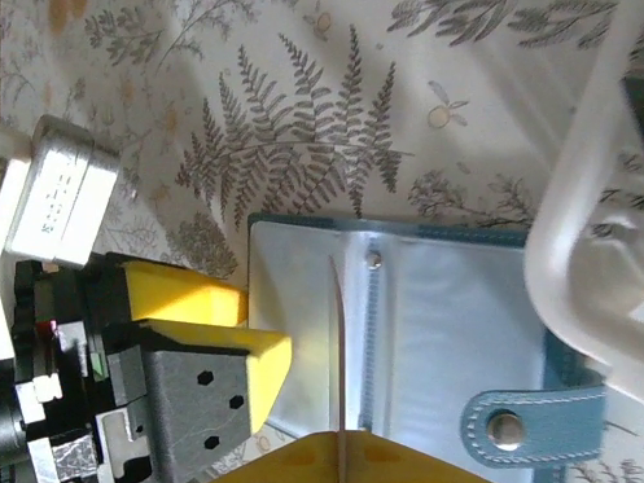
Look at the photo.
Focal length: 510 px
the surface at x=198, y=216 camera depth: 0.29 meters
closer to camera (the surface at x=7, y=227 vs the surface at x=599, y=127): the surface at x=599, y=127
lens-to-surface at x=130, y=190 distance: 0.34 meters
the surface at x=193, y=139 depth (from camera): 0.29 meters
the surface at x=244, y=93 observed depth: 0.26 meters
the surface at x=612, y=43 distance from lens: 0.11 meters
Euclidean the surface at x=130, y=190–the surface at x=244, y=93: 0.13 meters
